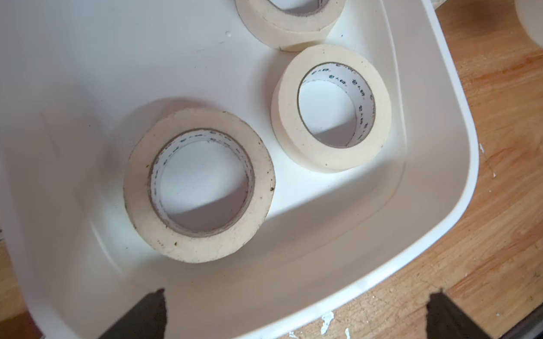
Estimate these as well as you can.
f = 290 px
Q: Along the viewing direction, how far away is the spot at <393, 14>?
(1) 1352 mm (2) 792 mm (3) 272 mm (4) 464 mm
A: (3) 272 mm
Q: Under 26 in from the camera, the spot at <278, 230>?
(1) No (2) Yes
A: (2) Yes
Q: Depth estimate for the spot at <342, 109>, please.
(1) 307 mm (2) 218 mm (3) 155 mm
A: (1) 307 mm
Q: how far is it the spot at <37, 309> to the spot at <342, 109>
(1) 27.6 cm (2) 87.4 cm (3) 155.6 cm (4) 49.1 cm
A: (1) 27.6 cm
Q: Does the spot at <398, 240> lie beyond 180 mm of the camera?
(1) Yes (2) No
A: (1) Yes
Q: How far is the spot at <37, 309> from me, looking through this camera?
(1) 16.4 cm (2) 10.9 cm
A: (1) 16.4 cm
